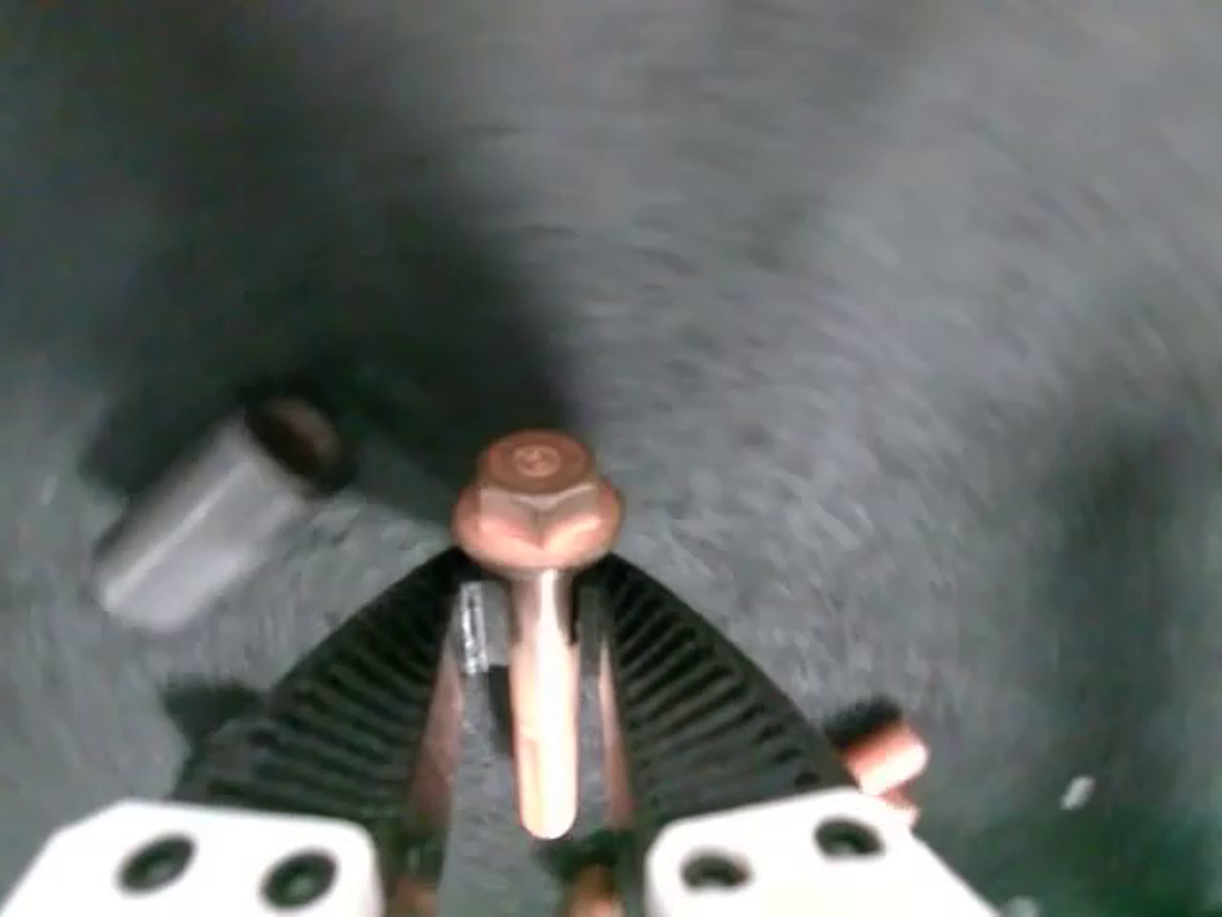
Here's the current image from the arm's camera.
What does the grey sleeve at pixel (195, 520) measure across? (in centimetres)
Approximately 1.8 centimetres

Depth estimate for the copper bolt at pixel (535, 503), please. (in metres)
Approximately 0.106 metres

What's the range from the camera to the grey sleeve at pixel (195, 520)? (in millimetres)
Approximately 116 millimetres

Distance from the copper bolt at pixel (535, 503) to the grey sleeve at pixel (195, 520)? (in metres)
Approximately 0.047 metres

